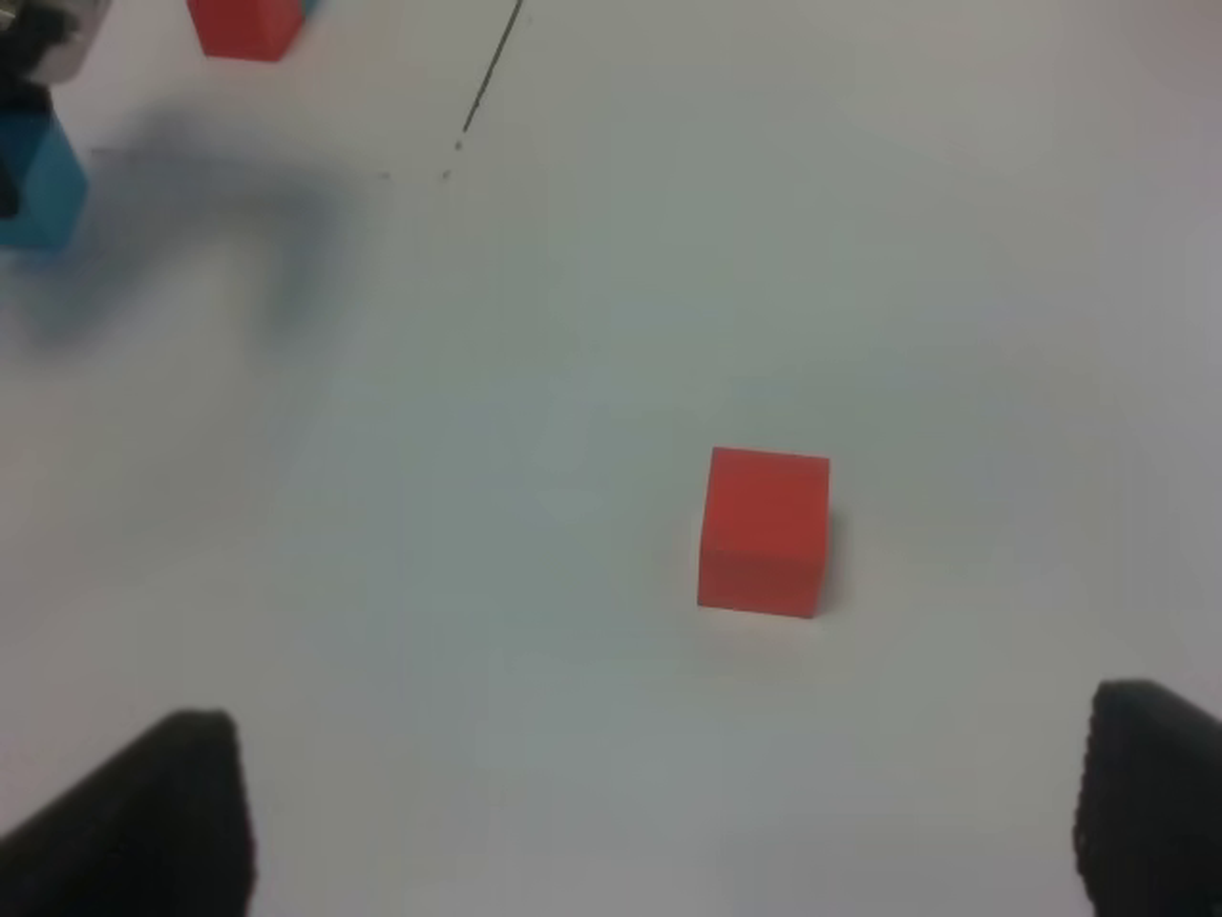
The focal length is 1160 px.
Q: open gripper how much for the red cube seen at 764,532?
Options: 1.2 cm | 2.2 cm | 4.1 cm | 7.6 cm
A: 4.1 cm
